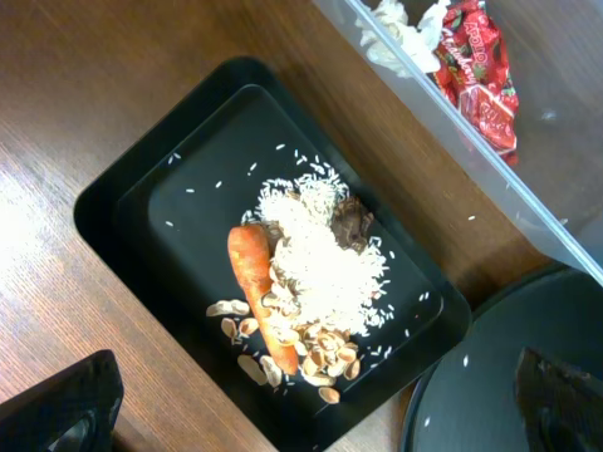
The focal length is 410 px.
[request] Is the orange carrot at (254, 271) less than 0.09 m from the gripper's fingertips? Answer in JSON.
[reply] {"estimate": false}
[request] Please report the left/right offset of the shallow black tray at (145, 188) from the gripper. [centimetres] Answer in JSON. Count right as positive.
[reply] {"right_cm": -14.4}
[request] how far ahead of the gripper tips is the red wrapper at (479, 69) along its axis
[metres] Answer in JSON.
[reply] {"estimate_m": 0.263}
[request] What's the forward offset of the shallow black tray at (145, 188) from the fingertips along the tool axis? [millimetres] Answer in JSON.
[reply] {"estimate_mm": 242}
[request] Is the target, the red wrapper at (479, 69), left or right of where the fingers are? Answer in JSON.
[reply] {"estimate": "right"}
